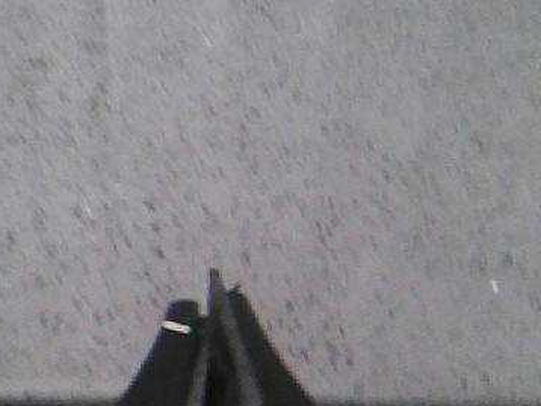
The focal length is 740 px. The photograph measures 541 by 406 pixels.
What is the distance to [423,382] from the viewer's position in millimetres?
178

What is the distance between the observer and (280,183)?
227 mm

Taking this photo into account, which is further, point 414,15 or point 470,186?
point 414,15

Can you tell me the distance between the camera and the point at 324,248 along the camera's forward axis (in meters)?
0.21

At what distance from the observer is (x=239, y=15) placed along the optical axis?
0.31 metres

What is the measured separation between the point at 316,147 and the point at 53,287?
0.10 metres

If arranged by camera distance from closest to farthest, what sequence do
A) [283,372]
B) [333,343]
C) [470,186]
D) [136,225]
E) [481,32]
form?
[283,372]
[333,343]
[136,225]
[470,186]
[481,32]

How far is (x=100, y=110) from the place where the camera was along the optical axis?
9.78 inches

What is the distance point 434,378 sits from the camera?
179 millimetres

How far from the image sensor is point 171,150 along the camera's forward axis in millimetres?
235

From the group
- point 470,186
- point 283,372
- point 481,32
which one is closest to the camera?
point 283,372

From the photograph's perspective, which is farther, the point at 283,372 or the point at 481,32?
the point at 481,32

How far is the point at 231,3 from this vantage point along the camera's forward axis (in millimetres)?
314

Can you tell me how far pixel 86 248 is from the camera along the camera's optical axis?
200 mm

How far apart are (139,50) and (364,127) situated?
0.09 meters

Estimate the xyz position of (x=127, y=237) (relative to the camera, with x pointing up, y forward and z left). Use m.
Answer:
(-0.010, 0.204, 0.039)

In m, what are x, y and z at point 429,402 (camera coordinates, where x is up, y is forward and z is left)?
(-0.044, 0.175, -0.035)

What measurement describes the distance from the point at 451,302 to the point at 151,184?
9.0 centimetres

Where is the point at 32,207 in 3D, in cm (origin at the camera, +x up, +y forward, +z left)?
(-0.1, 21.1, 6.9)

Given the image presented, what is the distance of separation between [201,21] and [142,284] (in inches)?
5.70

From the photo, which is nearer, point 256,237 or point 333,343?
point 333,343

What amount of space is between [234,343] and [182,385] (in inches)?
0.46

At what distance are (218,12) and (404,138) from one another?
10.6 centimetres
